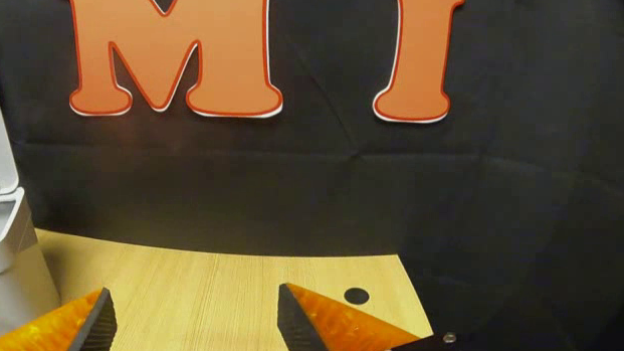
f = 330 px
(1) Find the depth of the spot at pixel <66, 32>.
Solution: 36.3 cm.
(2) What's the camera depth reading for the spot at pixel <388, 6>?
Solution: 43.2 cm.
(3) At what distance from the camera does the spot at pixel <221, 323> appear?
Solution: 52.3 cm.
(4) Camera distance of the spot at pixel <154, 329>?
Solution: 47.3 cm.
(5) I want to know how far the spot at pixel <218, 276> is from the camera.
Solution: 64.0 cm.
